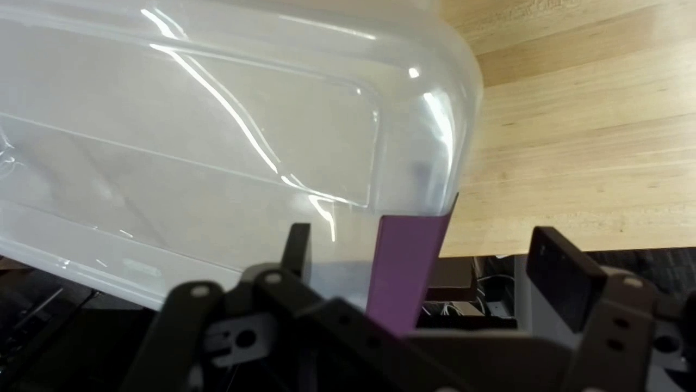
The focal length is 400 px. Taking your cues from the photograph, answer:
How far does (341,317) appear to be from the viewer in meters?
0.090

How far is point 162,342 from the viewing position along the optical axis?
87 millimetres

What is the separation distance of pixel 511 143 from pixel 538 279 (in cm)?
19.1

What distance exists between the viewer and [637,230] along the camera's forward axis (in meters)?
0.342

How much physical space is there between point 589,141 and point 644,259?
1523mm

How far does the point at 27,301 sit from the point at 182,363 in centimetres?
449.2

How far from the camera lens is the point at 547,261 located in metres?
0.147

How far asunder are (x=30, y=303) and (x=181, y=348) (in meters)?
4.496

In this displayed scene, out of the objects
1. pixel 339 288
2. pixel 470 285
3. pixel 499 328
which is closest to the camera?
pixel 339 288

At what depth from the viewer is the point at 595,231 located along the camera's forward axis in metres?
0.355

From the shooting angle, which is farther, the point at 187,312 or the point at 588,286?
the point at 588,286

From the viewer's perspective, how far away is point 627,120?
0.287m

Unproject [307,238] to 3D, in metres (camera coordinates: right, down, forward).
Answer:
(-0.015, 0.015, 0.141)

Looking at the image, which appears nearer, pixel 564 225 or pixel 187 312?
pixel 187 312

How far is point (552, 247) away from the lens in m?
0.143

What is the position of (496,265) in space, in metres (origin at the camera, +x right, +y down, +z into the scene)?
(0.615, 0.289, 1.660)

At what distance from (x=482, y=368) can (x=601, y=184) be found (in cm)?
30.2

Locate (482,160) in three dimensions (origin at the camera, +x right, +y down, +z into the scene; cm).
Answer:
(11.3, -3.0, 33.6)

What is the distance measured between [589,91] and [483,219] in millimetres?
143

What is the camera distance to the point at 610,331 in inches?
3.45

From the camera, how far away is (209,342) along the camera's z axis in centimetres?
8.8

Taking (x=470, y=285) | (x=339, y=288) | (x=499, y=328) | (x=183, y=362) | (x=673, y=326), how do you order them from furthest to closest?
1. (x=470, y=285)
2. (x=499, y=328)
3. (x=339, y=288)
4. (x=673, y=326)
5. (x=183, y=362)

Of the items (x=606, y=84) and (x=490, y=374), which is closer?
(x=490, y=374)
